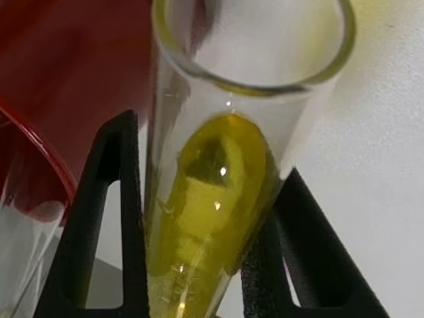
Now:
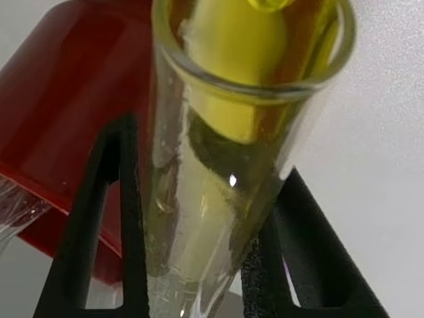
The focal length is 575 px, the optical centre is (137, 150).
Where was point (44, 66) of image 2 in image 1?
out of view
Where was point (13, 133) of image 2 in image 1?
out of view
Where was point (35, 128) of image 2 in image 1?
out of view
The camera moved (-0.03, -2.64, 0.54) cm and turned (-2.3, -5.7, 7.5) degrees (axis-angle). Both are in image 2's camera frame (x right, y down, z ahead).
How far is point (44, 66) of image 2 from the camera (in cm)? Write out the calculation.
In image 1: out of view, so can't triangulate
Depth by eye ≈ 17.4 cm
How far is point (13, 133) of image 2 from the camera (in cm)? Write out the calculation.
In image 1: out of view, so can't triangulate
Depth by eye ≈ 16.1 cm
